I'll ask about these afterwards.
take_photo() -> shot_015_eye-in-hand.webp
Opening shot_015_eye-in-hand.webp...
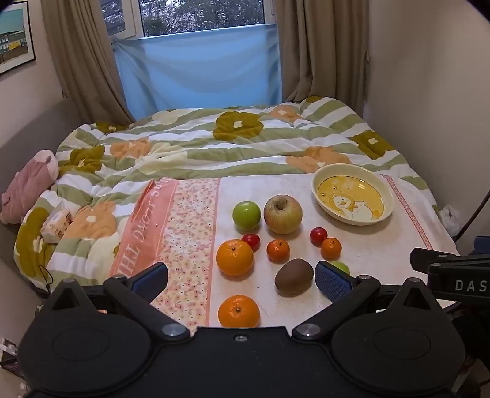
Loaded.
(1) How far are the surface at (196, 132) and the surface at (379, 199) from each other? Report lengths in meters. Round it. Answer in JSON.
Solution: {"result_m": 0.95}
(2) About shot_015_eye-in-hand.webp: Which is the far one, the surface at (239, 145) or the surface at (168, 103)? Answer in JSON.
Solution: {"result": "surface at (168, 103)"}
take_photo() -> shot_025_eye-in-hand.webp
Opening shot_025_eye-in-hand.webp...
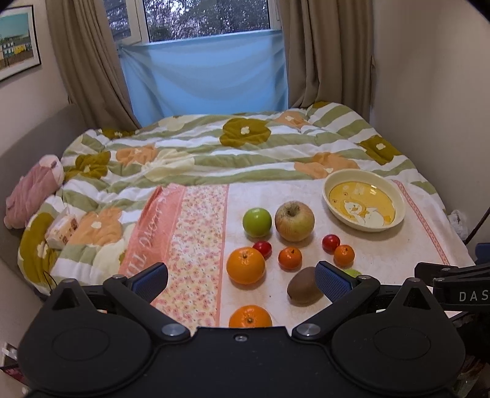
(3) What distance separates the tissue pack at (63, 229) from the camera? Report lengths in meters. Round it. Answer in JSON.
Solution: {"result_m": 0.66}
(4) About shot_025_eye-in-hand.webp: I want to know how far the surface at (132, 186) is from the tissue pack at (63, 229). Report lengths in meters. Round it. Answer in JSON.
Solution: {"result_m": 0.38}
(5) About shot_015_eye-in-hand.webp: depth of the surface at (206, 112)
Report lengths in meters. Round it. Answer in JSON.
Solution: {"result_m": 1.21}
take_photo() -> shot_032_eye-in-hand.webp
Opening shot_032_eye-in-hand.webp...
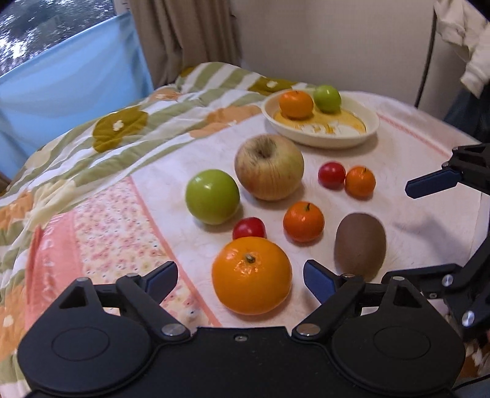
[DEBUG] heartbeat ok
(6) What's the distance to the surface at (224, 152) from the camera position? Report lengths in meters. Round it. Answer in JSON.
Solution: {"result_m": 0.33}
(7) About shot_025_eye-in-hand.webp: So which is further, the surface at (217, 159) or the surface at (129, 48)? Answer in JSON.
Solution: {"result": "surface at (129, 48)"}
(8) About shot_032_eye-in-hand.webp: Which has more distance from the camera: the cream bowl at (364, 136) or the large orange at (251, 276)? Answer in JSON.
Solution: {"result": "cream bowl"}
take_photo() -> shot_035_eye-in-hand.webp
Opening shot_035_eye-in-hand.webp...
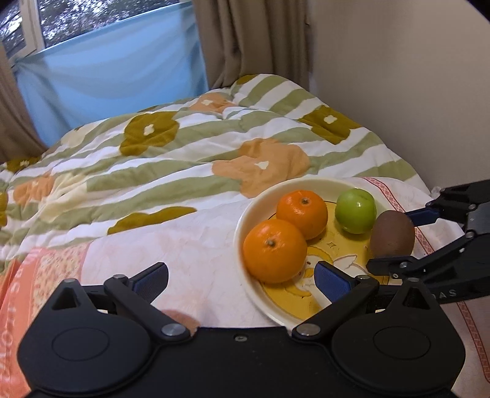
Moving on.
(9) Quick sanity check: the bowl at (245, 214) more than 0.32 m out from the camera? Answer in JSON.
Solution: {"result": false}
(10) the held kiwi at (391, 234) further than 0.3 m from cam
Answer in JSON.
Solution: {"result": false}
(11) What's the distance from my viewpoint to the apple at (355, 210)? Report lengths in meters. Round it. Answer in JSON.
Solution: {"result_m": 0.23}
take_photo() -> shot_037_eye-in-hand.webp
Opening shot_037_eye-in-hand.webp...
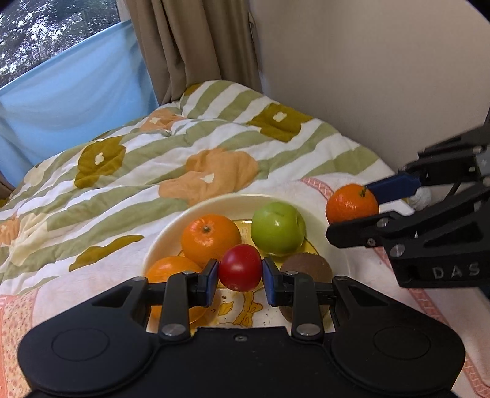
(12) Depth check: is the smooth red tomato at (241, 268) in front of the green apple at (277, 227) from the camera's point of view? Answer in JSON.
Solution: {"result": true}
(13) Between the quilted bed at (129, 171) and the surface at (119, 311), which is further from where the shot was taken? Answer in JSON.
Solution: {"result": "quilted bed at (129, 171)"}
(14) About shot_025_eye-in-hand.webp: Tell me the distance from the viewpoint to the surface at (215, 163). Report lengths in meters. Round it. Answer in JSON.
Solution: {"result_m": 0.97}
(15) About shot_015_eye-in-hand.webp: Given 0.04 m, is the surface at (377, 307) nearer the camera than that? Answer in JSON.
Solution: {"result": false}
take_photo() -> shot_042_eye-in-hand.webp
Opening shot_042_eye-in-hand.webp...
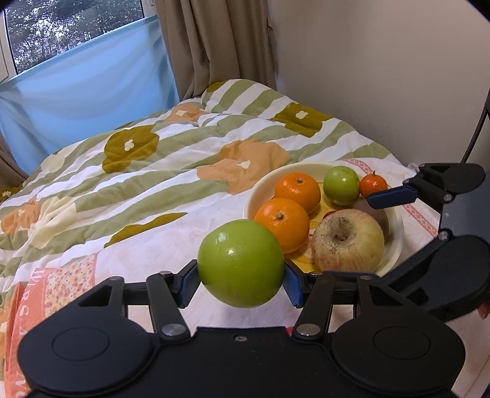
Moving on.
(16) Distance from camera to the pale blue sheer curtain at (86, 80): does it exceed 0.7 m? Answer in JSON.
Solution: {"result": true}
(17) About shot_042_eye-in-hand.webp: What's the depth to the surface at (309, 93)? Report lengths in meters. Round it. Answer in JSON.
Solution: {"result_m": 1.12}
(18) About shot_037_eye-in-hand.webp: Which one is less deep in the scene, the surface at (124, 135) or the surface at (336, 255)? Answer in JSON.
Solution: {"result": "surface at (336, 255)"}
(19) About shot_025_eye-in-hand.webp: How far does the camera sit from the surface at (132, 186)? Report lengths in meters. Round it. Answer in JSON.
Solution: {"result_m": 0.95}
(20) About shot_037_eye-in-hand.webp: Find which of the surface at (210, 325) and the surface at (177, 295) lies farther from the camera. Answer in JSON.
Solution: {"result": "surface at (210, 325)"}
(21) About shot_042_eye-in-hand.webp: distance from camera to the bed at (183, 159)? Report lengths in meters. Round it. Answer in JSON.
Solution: {"result_m": 0.72}
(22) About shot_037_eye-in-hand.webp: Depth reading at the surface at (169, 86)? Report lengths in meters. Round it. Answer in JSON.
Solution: {"result_m": 1.02}
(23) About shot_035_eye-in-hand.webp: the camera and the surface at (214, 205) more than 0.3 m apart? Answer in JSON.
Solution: {"result": true}
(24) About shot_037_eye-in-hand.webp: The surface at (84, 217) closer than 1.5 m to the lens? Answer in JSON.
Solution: {"result": true}
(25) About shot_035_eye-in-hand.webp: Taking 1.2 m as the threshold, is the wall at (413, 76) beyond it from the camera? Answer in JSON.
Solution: {"result": false}
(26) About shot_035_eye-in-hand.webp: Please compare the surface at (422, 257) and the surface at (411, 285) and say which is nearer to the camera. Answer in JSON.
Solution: {"result": "surface at (411, 285)"}
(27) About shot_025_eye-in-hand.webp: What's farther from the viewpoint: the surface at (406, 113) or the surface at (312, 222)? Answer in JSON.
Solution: {"result": "surface at (406, 113)"}
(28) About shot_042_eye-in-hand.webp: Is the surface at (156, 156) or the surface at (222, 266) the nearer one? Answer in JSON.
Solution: {"result": "surface at (222, 266)"}
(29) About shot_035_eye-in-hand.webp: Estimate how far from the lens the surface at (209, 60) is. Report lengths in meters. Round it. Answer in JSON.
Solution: {"result_m": 1.00}
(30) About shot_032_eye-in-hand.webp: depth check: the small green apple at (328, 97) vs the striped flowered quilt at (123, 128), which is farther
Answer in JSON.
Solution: {"result": "striped flowered quilt"}
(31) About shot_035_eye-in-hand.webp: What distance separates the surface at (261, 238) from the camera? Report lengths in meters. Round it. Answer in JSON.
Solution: {"result_m": 0.21}
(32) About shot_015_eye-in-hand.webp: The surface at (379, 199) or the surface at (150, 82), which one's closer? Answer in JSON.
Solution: {"result": "surface at (379, 199)"}
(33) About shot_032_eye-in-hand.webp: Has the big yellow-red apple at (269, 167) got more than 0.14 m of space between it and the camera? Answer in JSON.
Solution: {"result": true}
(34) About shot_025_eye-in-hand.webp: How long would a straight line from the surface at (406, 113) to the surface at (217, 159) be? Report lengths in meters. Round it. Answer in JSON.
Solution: {"result_m": 1.14}
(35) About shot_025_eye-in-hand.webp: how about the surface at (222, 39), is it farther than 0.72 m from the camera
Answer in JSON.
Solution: {"result": true}
